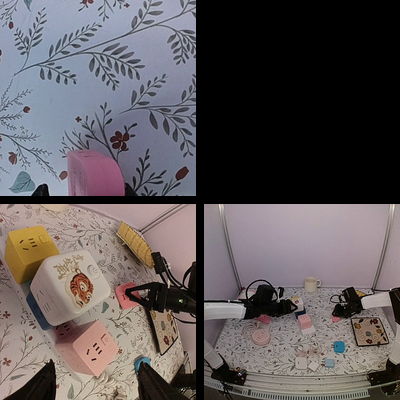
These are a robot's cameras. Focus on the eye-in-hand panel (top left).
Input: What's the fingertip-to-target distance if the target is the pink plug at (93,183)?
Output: Around 1.0 in
